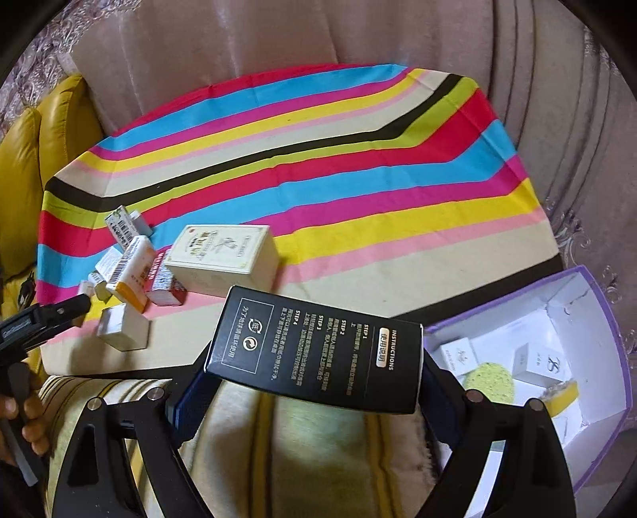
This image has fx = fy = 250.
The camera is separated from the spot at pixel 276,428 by 11.7 centimeters.
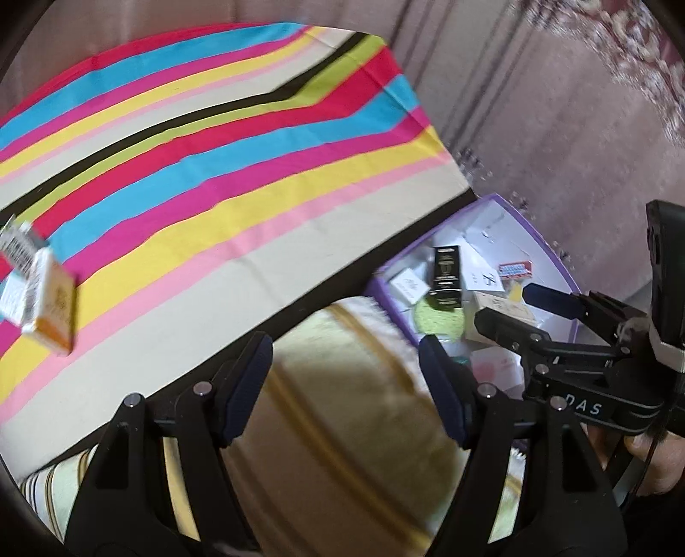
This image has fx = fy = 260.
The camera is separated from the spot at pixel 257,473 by 8.9 centimeters.
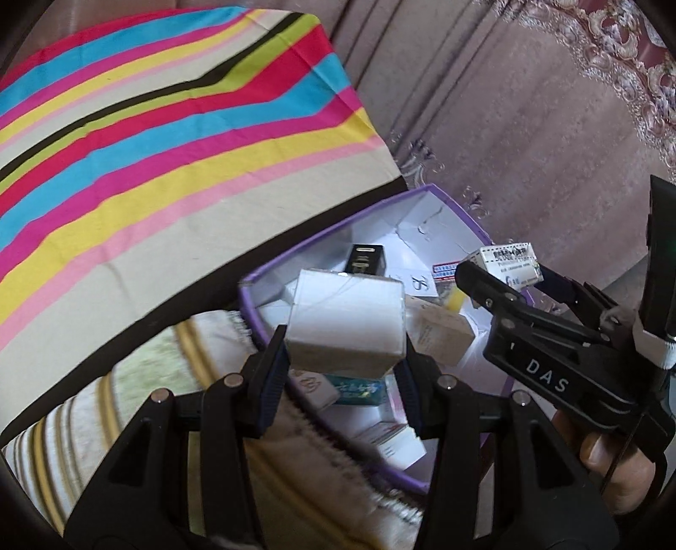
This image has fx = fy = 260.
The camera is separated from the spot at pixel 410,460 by 17.6 centimeters.
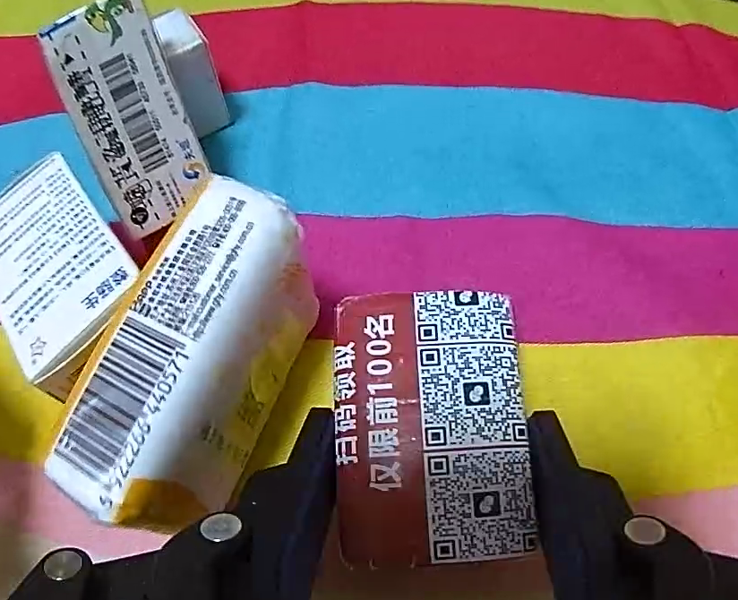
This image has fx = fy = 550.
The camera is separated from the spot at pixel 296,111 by 19.2 centimeters.
